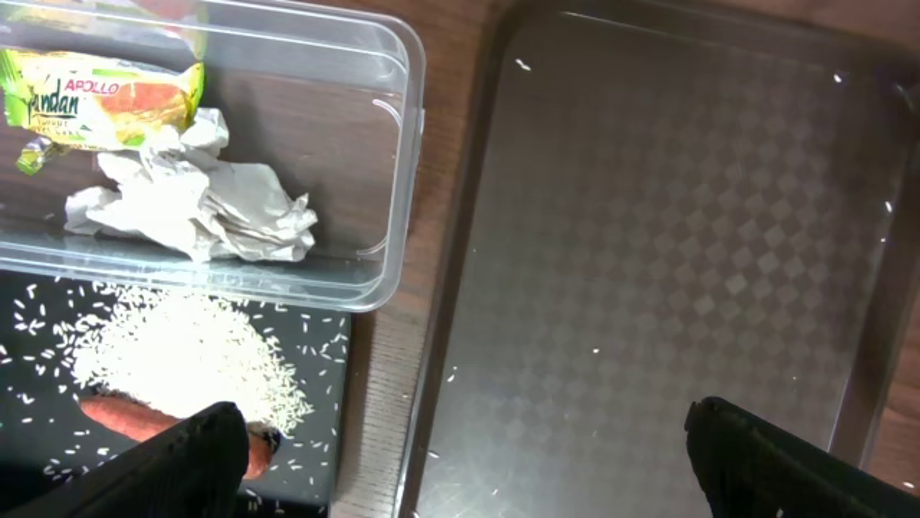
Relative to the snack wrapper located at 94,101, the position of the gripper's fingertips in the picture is lower.
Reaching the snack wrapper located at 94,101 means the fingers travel 9 in to the left, 1 in up and 9 in forward.
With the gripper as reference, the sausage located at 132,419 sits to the left.
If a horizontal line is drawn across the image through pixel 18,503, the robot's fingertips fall above it.
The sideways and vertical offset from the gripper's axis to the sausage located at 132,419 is 9 in to the left and 6 in down.
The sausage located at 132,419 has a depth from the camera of 12 in.
